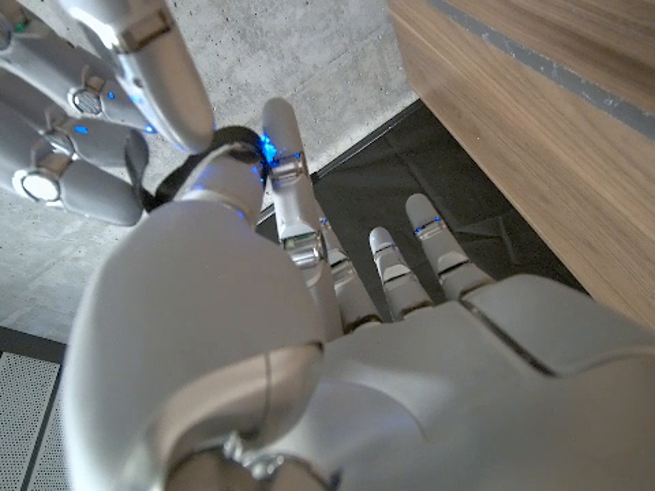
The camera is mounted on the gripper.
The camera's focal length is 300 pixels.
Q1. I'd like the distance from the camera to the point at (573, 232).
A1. I'd estimate 38.0 cm.

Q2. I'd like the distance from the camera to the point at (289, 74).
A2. I'd estimate 70.9 cm.

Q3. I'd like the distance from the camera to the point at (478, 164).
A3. I'd estimate 58.3 cm.

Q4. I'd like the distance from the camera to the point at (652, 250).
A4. I'd estimate 27.5 cm.

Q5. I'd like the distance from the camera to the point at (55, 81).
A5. I'd estimate 12.1 cm.

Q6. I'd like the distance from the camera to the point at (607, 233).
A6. I'd estimate 32.2 cm.

